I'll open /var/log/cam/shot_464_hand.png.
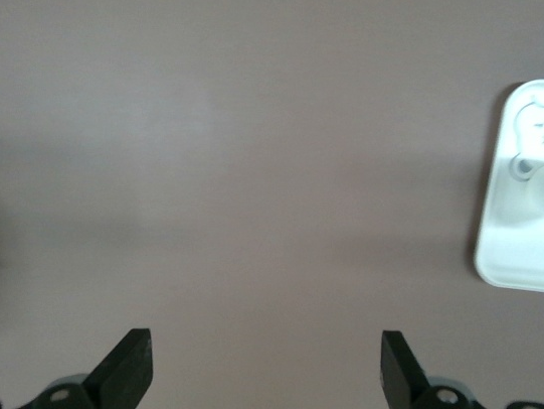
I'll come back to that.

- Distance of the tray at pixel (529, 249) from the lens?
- 41.2 centimetres.
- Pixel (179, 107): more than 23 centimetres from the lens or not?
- Yes.
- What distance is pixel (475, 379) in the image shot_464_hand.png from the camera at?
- 44.6 centimetres.
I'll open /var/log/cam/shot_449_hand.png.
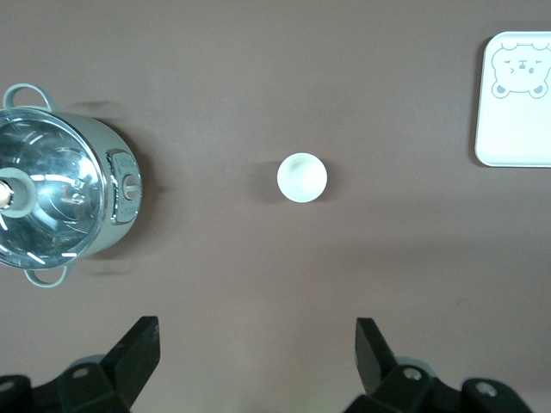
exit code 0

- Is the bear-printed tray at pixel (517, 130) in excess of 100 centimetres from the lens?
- No.
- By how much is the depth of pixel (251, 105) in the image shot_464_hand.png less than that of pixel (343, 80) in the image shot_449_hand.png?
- 15.9 centimetres.
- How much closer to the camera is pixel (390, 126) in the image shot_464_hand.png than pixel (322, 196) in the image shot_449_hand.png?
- 19.8 centimetres.
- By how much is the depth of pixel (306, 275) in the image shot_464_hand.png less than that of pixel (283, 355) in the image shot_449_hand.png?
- 21.1 centimetres.
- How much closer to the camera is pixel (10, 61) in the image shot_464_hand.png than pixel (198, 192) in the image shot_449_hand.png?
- 18.3 centimetres.
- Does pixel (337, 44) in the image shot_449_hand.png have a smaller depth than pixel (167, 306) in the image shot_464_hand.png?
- No.
